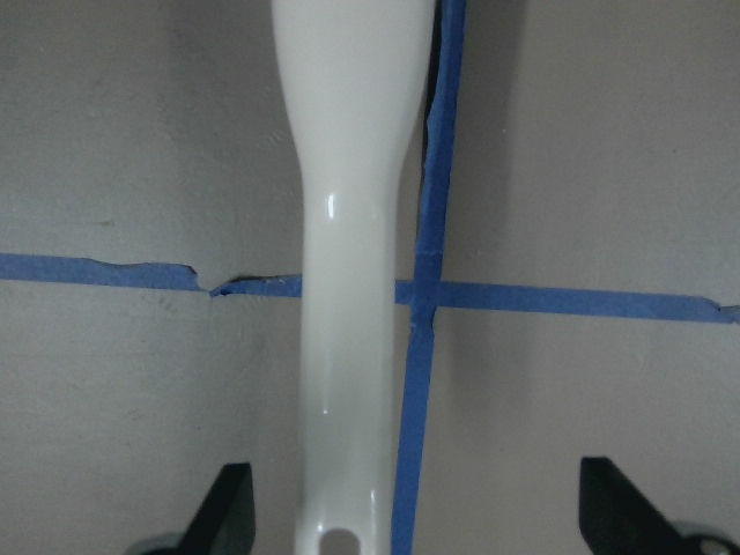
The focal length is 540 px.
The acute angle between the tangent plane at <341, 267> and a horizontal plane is 20 deg.
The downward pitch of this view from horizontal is 73 deg.
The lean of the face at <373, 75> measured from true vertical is 83 deg.
